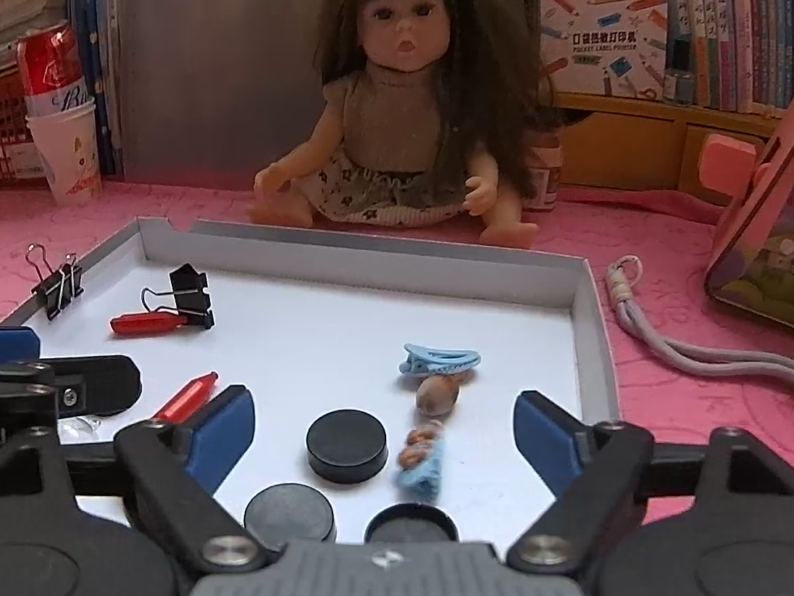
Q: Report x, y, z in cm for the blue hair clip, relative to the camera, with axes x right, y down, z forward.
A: (2.5, 4.6, 25.6)
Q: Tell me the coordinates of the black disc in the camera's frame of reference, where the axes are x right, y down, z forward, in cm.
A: (-1.7, 7.4, 21.4)
